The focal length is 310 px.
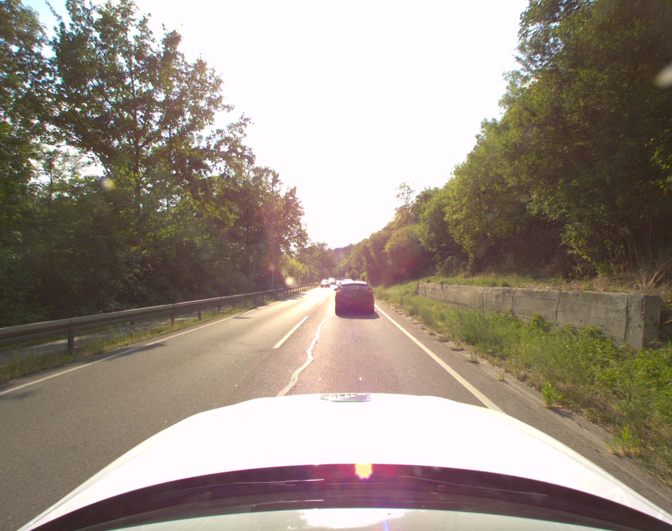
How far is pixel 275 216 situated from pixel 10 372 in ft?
89.3

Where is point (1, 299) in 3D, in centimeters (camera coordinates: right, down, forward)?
(-995, 102, 938)

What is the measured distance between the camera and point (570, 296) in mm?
6339

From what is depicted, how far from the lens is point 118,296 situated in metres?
14.4

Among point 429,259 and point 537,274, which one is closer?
point 537,274

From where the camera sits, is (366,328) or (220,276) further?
(220,276)

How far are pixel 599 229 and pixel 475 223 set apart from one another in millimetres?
7446

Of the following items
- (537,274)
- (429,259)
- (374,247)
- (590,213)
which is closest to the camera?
(590,213)

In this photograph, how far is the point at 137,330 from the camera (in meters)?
10.3

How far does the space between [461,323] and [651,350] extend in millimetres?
3586

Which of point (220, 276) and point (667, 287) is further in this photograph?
point (220, 276)

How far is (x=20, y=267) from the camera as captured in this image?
851 centimetres

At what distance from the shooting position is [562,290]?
6621 millimetres

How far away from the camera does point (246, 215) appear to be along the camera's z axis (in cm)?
3256

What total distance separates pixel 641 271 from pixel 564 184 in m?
2.33

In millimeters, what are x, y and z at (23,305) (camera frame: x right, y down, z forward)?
(-9001, 1164, 9067)

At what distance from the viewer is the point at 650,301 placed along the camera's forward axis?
203 inches

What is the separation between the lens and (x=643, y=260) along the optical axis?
21.1 ft

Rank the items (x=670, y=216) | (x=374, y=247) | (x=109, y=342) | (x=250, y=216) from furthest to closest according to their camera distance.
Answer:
1. (x=374, y=247)
2. (x=250, y=216)
3. (x=109, y=342)
4. (x=670, y=216)

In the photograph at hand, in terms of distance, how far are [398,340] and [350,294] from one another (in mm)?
5836

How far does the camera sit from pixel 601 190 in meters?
7.29

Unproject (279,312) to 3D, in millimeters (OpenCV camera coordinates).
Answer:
(-2656, 2227, 14733)

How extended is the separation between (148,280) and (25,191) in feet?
23.6
